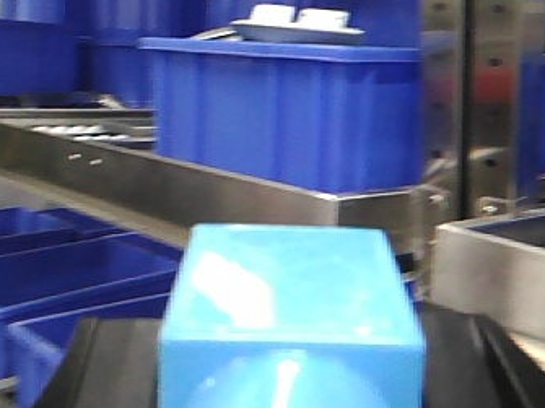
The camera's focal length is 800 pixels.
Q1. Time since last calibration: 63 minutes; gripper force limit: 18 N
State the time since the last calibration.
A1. The last calibration was 63 minutes ago.

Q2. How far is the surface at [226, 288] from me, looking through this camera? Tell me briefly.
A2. Maybe 10.3cm.

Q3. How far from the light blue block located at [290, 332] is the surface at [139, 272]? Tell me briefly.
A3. About 195.7cm apart.

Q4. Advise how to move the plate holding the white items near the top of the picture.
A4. Keep it level and move it slowly so the items on it don't slide off.

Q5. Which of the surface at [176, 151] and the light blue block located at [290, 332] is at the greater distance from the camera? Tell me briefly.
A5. The surface at [176, 151] is farther.

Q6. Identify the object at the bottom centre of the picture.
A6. It is a glossy light blue block-like object with a rounded shape on its front.

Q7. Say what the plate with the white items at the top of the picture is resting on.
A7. A blue plastic bin

